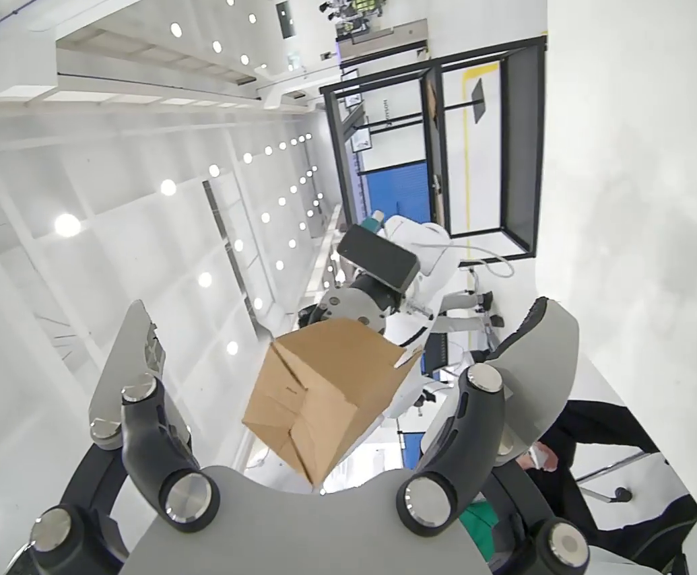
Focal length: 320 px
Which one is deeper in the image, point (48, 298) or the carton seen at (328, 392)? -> point (48, 298)
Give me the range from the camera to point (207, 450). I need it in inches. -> 157.3
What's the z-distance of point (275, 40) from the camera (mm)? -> 4978
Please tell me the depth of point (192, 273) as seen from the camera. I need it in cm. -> 404.6
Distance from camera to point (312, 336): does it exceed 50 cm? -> no
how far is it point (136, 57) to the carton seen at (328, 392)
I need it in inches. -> 199.4
